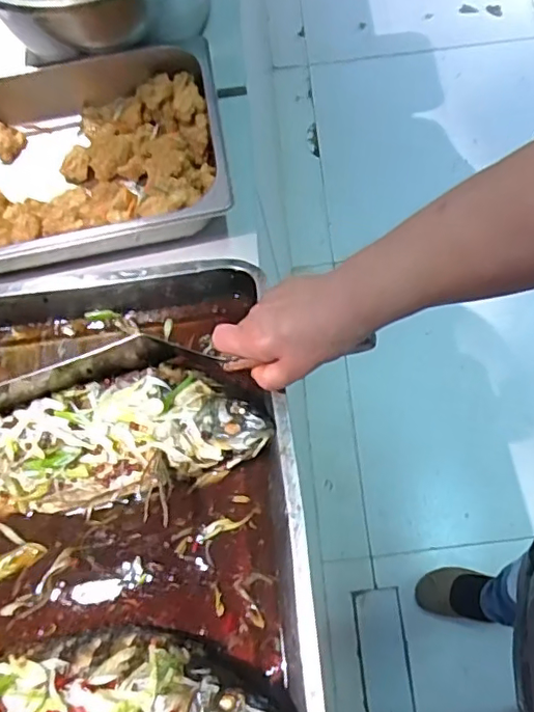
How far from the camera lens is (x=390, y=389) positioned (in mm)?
1402

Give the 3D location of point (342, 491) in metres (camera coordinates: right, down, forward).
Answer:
(0.174, 0.308, 1.301)

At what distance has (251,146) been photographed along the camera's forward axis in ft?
5.349

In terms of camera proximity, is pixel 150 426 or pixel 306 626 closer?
pixel 306 626

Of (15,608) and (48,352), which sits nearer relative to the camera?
(15,608)

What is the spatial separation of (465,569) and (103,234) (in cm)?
99.2

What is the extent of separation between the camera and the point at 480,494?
128.9 centimetres

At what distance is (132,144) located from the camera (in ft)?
2.347

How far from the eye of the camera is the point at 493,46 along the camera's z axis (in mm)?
1878

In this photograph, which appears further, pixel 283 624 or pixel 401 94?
pixel 401 94

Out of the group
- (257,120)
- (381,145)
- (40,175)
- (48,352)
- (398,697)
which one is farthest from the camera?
(381,145)

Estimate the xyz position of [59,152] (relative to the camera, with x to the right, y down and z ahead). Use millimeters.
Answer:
(-246, -244, 759)

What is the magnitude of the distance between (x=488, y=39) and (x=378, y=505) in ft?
5.122

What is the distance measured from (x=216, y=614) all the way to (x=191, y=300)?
11.83 inches

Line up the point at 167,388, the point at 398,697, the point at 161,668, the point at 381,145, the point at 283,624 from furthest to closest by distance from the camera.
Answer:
the point at 381,145 > the point at 398,697 > the point at 167,388 > the point at 283,624 > the point at 161,668

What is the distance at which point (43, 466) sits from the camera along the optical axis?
526 millimetres

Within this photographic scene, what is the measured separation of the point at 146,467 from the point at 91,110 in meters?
0.465

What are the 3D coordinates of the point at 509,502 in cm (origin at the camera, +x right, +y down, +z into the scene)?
(55.4, 33.6, 126.7)

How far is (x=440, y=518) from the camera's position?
1.268m

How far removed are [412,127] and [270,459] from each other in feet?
5.197

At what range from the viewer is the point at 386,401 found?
139.6 cm

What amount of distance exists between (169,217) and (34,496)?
28.9cm

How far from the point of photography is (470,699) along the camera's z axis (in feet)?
3.608
